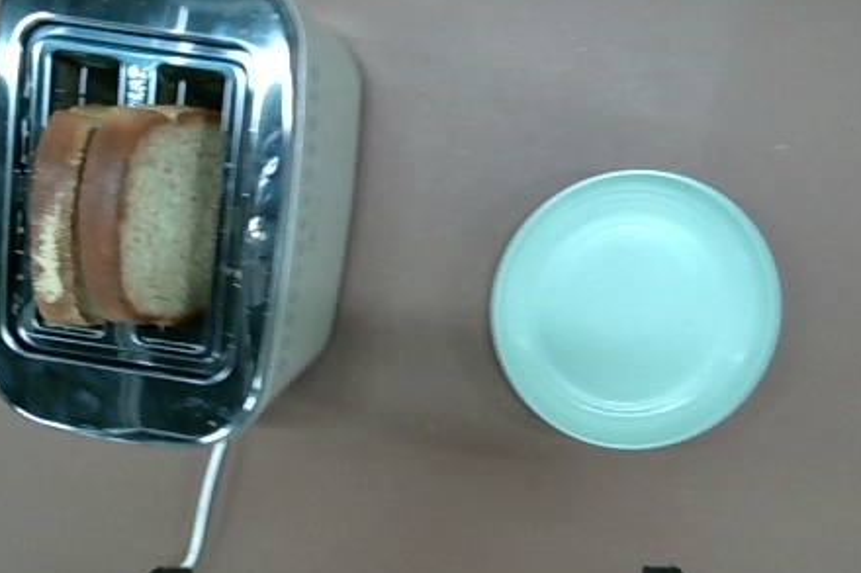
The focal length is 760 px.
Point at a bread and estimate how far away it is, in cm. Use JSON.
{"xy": [151, 184], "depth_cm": 34.5}
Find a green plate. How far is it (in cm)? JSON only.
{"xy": [638, 286], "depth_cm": 54.7}
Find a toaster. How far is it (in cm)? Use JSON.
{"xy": [137, 18], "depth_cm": 35.5}
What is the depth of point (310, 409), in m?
0.574
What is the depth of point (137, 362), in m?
0.387
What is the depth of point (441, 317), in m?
0.561
